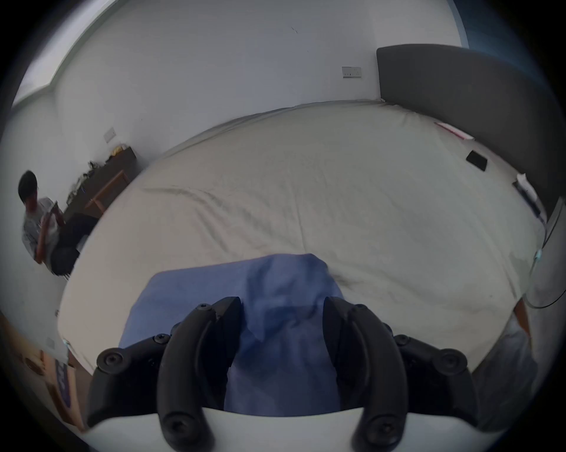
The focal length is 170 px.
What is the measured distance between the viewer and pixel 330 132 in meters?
0.48

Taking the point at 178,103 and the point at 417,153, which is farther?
the point at 178,103

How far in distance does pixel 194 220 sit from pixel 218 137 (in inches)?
28.40

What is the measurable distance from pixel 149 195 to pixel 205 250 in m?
0.46

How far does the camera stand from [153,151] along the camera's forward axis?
1096 mm

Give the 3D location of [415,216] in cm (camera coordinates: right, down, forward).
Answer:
(19.1, -1.5, 19.4)

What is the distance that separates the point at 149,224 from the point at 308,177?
1.276ft

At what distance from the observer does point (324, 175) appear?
0.30m

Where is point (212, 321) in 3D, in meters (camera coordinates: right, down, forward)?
(-0.036, 0.048, 0.071)

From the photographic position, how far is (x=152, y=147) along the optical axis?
1063mm

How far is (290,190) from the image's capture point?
28.8cm

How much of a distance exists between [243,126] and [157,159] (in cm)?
78.2

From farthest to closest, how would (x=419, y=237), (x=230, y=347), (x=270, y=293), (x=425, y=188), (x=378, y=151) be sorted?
(x=378, y=151) → (x=425, y=188) → (x=419, y=237) → (x=270, y=293) → (x=230, y=347)

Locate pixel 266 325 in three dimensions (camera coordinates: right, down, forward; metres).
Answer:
(-0.012, 0.068, 0.102)

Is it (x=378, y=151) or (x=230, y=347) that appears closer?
(x=230, y=347)

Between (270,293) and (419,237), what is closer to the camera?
(270,293)

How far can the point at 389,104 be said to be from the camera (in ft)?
2.87

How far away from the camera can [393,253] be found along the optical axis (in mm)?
167

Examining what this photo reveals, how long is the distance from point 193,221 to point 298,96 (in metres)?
1.25

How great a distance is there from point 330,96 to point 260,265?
1.44 m

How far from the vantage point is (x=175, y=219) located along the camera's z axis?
0.31 m

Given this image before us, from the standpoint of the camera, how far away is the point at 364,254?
17.6cm

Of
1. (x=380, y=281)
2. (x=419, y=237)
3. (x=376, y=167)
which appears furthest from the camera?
(x=376, y=167)
